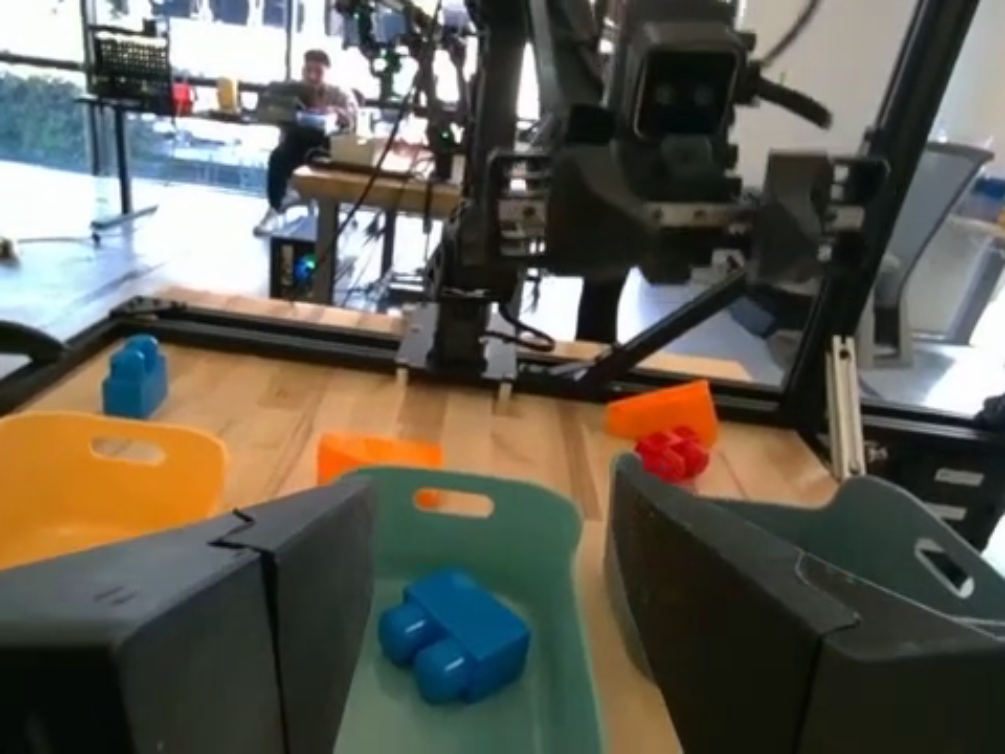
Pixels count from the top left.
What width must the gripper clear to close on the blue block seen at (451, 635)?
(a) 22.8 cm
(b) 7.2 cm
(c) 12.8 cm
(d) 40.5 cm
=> (b)
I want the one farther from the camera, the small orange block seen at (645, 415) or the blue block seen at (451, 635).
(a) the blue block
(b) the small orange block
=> (b)
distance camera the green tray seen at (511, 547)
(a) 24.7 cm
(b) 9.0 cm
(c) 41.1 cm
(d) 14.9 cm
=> (c)
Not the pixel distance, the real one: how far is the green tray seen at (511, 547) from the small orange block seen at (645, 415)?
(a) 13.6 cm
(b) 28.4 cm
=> (b)
